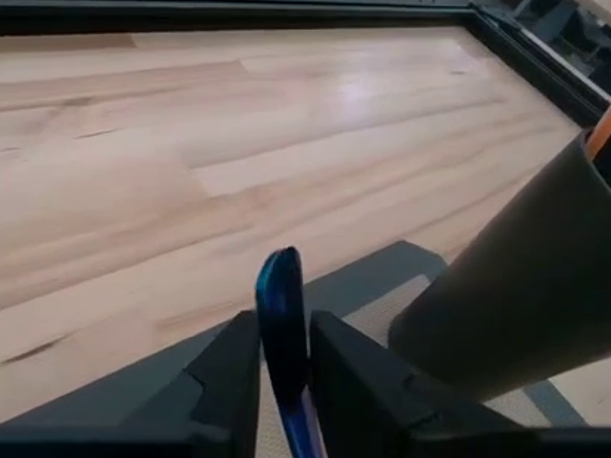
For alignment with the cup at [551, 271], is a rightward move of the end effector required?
Yes.
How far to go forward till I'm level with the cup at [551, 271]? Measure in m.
0.058 m.
